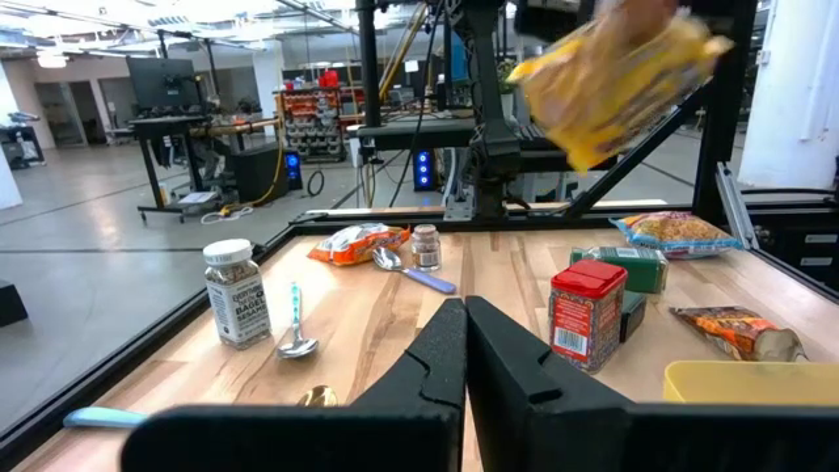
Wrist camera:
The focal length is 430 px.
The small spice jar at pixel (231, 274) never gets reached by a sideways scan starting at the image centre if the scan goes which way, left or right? right
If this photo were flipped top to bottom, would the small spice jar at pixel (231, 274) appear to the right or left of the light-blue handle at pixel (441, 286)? left
